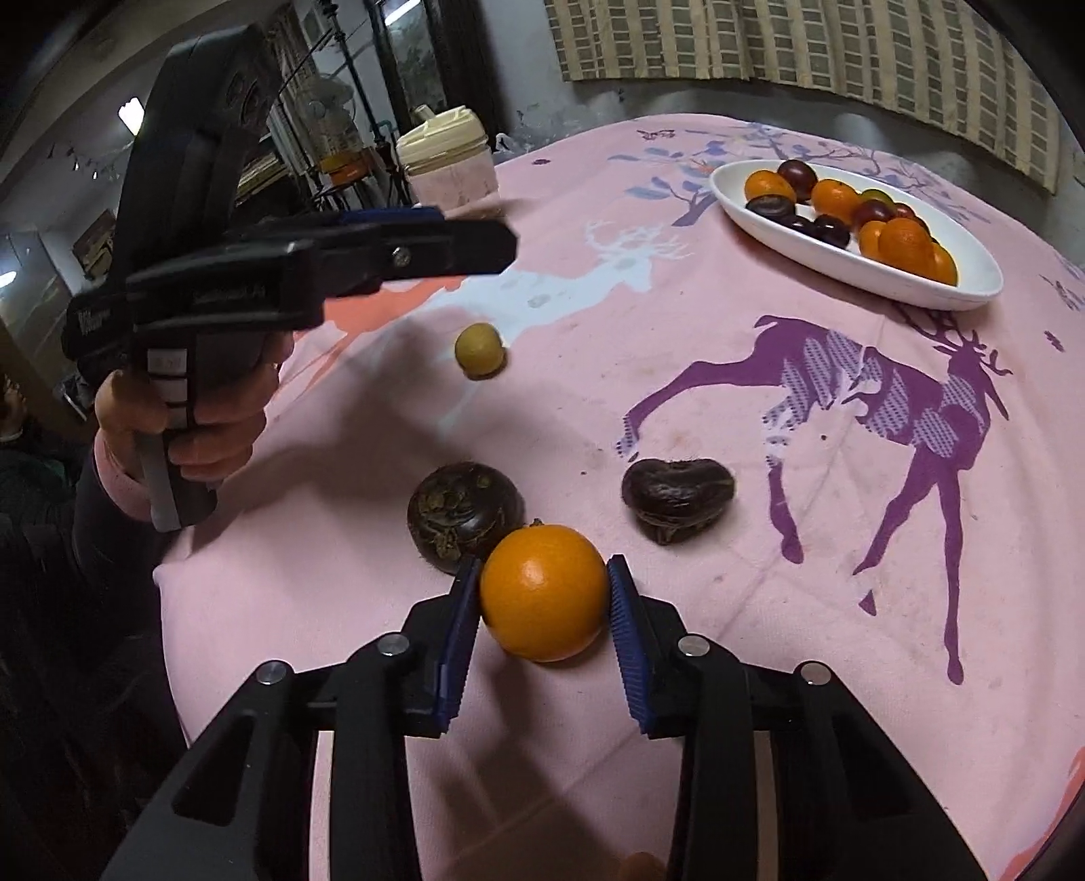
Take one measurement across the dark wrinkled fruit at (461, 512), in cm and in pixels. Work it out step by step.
True span ≈ 4.1 cm
Edges: (419, 551), (504, 475)
Apparent span = √((504 − 419)² + (551 − 475)²) = 114 px
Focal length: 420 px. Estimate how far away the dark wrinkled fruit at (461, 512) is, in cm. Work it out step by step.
Distance = focal length × true span ÷ apparent span = 420 × 4.1 ÷ 114 = 15.1 cm
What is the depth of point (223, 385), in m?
0.128
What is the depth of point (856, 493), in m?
0.126
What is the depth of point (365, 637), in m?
0.136
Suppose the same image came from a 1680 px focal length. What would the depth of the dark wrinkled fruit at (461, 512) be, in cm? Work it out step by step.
Distance = focal length × true span ÷ apparent span = 1680 × 4.1 ÷ 114 = 60.4 cm
